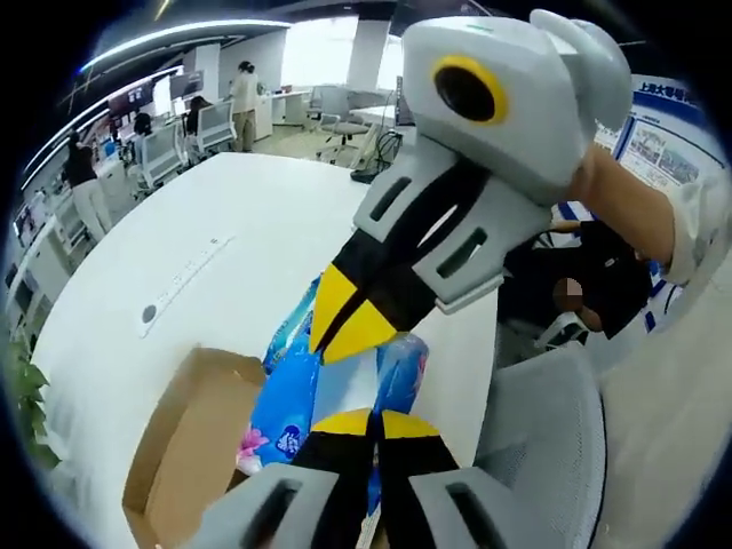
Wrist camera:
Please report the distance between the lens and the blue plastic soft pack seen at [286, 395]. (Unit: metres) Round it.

Roughly 0.12 m

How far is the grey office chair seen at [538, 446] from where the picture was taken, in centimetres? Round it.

Roughly 23 cm

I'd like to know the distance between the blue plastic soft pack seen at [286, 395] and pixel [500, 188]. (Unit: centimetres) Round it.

Roughly 14 cm

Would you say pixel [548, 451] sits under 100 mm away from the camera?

No

